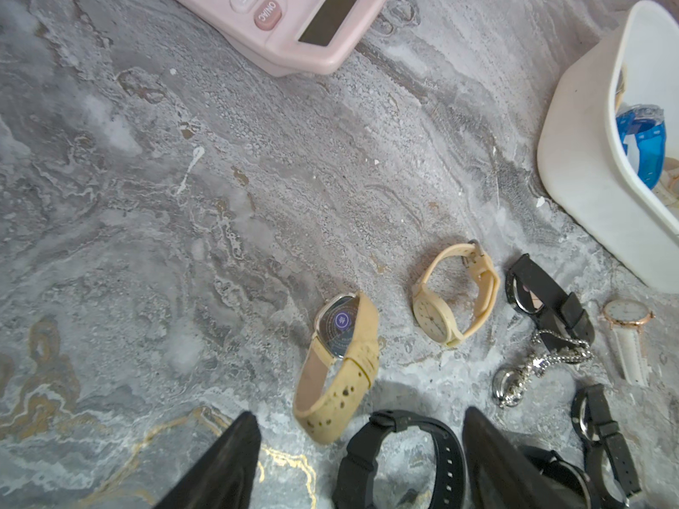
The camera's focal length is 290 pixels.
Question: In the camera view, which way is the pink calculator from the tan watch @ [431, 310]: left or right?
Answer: left

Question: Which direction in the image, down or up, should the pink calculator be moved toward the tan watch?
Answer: down

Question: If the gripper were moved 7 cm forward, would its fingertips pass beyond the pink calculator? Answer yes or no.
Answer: no

